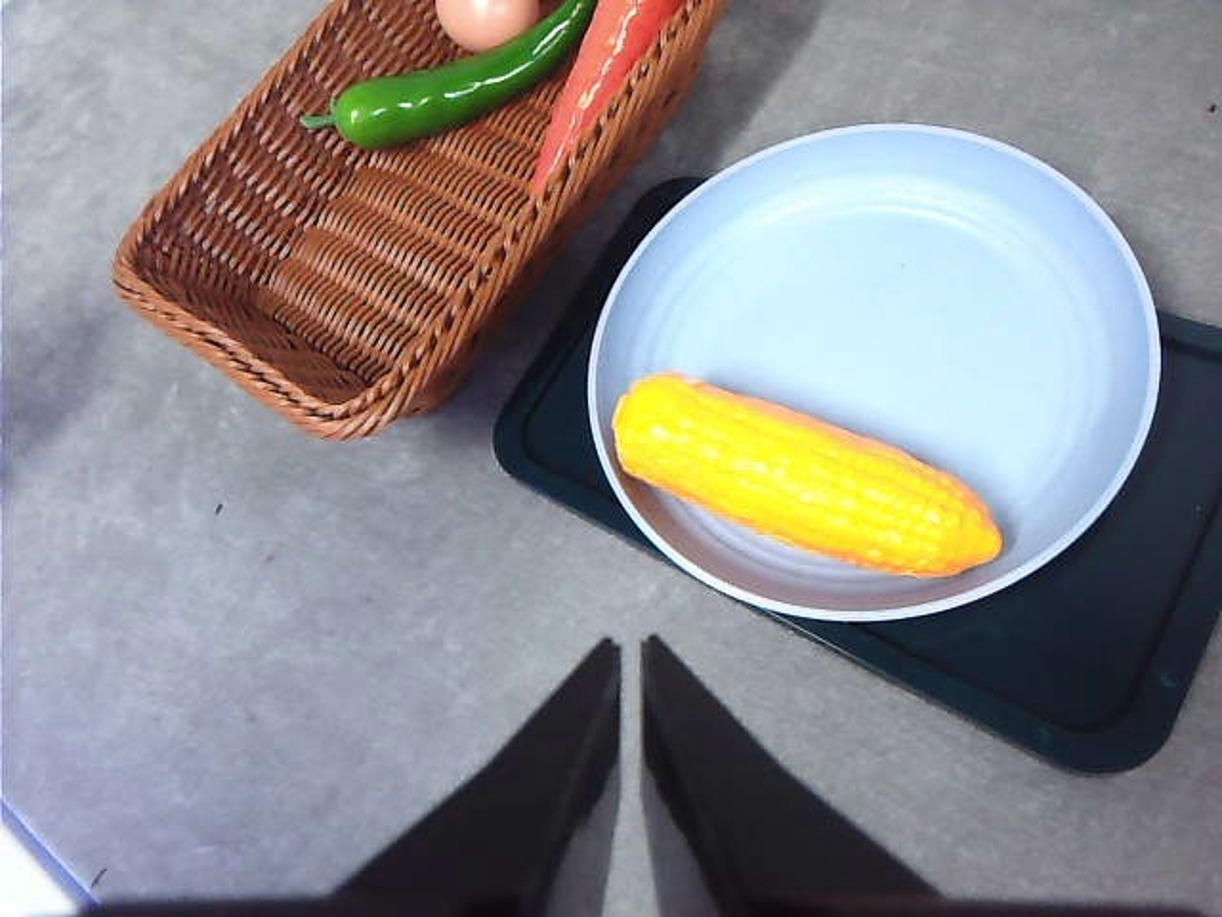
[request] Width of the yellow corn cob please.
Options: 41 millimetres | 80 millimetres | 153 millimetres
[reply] 41 millimetres
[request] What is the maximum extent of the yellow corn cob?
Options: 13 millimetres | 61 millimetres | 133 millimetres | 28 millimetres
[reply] 133 millimetres
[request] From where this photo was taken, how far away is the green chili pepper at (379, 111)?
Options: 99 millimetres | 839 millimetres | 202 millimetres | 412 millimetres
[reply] 412 millimetres
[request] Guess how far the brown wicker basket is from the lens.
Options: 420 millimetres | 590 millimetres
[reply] 420 millimetres
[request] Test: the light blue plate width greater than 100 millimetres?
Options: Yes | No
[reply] Yes
